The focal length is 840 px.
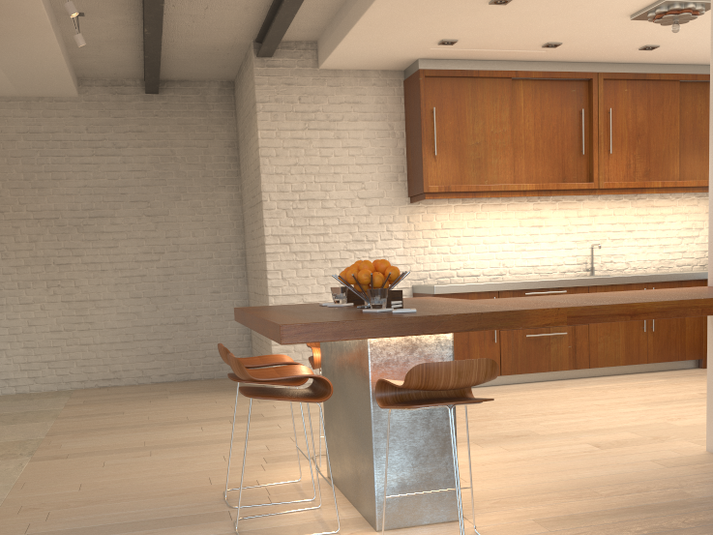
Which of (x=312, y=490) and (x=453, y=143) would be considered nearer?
(x=312, y=490)

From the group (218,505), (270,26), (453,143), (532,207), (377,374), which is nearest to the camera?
(377,374)

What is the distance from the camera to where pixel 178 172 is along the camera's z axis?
8.86 metres

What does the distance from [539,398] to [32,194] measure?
17.3ft

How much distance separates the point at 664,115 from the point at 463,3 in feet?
9.70

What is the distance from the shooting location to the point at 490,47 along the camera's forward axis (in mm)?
7123

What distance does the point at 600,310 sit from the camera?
3.31m

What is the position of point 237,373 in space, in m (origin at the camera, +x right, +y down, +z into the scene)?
(-0.49, 0.44, 3.47)

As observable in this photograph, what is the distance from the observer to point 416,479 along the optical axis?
347 cm

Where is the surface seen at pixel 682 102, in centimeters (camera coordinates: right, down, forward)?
(303, -152, 804)

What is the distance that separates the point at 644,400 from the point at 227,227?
183 inches

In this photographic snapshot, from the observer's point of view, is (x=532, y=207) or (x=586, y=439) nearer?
(x=586, y=439)

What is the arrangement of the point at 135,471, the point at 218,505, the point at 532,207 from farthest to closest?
the point at 532,207 → the point at 135,471 → the point at 218,505

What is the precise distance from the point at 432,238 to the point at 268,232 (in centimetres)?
151

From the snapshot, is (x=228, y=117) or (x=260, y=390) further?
(x=228, y=117)

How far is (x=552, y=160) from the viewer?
773cm

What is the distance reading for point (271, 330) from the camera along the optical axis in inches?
127

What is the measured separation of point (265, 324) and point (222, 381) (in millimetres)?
5411

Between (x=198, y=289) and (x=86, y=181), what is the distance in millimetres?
1502

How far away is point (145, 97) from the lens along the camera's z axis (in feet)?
28.8

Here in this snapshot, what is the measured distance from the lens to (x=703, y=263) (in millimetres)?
8535

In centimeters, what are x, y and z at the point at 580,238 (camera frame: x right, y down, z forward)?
(217, -27, 821)

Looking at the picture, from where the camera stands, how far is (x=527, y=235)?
318 inches
